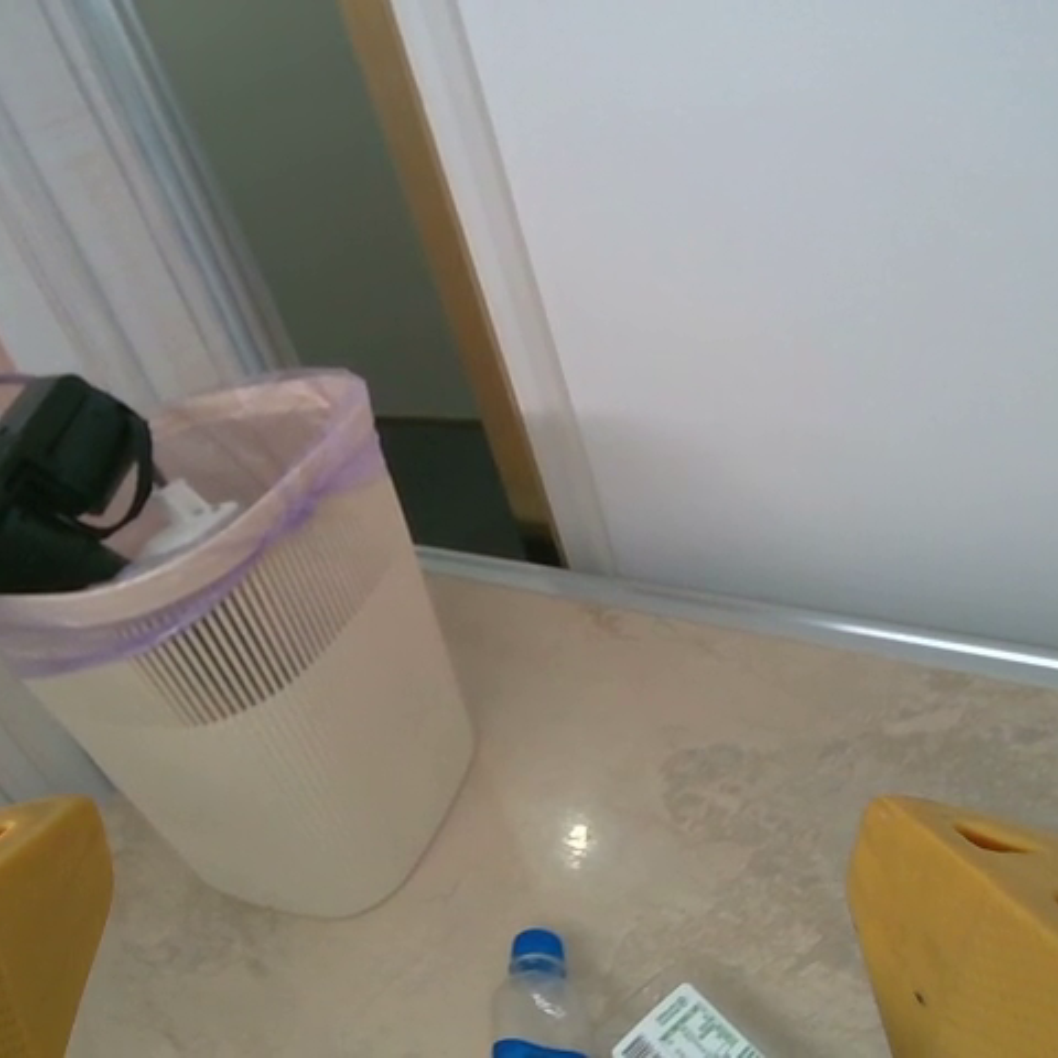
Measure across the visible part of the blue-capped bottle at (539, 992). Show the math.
Actual span ≈ 4.3 cm
Opposite edges: (497, 992), (576, 992)
Span in the image = 576 - 497 = 79 px
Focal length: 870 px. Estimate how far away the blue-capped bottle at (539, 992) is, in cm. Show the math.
Distance = focal length · actual span / span in the image = 870 · 4.3 / 79 = 47.4 cm
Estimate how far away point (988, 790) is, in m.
0.517
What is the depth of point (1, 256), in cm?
73.0
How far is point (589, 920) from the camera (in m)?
0.530
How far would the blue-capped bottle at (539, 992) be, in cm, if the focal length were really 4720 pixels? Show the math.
Distance = focal length · actual span / span in the image = 4720 · 4.3 / 79 = 256.9 cm
